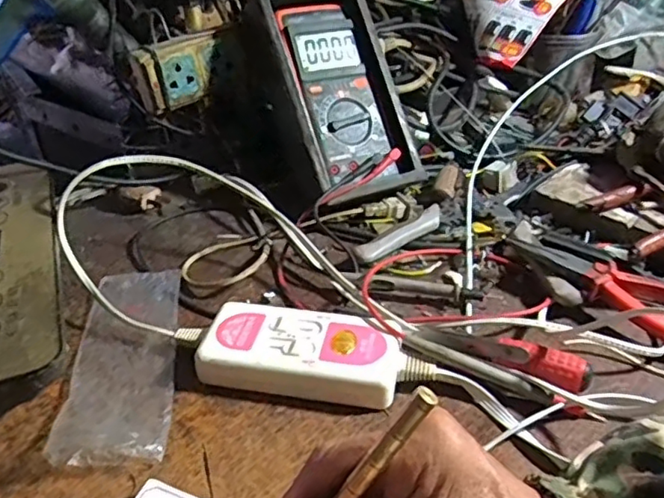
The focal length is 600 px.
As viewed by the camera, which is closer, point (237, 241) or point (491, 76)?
point (237, 241)

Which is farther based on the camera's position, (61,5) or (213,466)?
(61,5)

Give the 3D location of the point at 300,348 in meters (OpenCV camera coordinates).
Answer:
(-0.019, 0.062, 0.370)

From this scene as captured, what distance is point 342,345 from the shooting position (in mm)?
372

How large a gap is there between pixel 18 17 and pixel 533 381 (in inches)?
18.23

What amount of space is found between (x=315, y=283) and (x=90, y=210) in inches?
9.76

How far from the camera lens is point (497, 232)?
1.656 feet

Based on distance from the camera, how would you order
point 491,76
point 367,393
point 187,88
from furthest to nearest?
point 491,76 → point 187,88 → point 367,393

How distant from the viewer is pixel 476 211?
52.3 centimetres

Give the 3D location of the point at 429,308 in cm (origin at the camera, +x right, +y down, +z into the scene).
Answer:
(7.1, 4.3, 43.7)

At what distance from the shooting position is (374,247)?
1.548 ft

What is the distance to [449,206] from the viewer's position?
1.741ft

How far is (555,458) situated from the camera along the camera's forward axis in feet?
1.062

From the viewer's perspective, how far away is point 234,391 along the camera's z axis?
0.371 m

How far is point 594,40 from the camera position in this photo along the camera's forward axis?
0.694 metres

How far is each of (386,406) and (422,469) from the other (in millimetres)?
140

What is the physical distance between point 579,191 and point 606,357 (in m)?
0.180

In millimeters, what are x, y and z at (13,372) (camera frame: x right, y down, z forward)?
(-161, 62, 302)

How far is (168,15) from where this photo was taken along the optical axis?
57.0cm

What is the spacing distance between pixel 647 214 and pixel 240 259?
338 millimetres

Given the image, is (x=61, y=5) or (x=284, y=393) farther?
(x=61, y=5)

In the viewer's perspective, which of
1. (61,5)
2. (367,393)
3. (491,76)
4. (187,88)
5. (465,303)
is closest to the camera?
(367,393)

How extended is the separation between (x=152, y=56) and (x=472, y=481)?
438 mm
